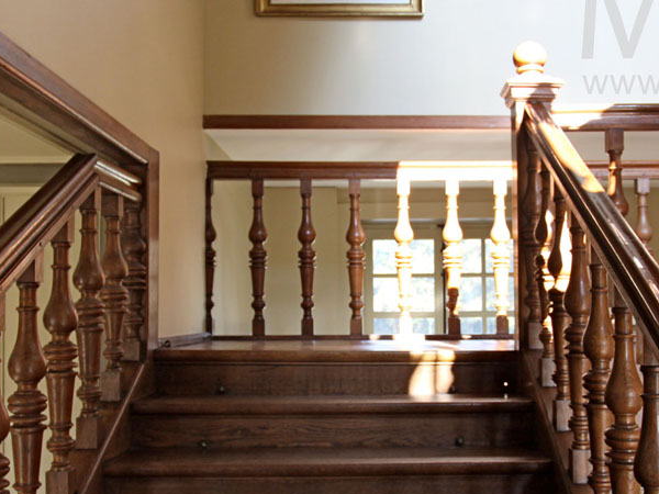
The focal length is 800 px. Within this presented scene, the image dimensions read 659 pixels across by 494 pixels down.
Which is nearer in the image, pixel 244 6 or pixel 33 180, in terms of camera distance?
pixel 33 180

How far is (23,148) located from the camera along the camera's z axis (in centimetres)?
275

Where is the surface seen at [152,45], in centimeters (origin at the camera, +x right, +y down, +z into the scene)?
(-61, -70, 290)

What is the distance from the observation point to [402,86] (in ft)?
12.7

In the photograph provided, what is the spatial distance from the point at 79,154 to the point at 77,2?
39cm

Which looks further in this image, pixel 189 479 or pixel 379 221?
pixel 379 221

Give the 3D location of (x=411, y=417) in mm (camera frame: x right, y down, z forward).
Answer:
(247, 516, 2391)

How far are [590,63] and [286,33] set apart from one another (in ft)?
4.81

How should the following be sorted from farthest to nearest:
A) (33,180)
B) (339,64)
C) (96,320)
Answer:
(339,64) > (33,180) > (96,320)

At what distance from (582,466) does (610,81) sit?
2432mm

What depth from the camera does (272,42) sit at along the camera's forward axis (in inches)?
153

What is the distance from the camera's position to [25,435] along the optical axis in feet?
5.80

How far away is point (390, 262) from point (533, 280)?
14.1 ft

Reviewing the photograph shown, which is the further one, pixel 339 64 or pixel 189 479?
pixel 339 64

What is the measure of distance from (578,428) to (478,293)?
15.6ft

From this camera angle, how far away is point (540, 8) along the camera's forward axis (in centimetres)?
387

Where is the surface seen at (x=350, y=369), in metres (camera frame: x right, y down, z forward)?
(0.07, 0.40, 2.61)

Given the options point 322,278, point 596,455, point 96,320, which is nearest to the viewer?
point 596,455

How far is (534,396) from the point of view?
231cm

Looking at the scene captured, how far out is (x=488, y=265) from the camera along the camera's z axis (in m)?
6.59

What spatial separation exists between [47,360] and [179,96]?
1573 mm

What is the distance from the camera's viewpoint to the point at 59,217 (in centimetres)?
192

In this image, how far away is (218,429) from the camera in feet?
7.95
